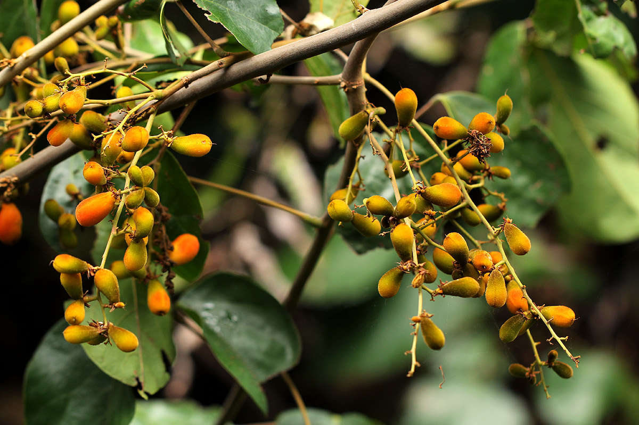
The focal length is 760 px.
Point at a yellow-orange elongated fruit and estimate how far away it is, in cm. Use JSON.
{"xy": [192, 144], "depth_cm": 29.5}
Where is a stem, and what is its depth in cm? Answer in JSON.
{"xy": [261, 201], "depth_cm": 39.1}
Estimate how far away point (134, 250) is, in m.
0.289
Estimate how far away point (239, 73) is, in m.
0.305
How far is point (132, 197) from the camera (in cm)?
28.5
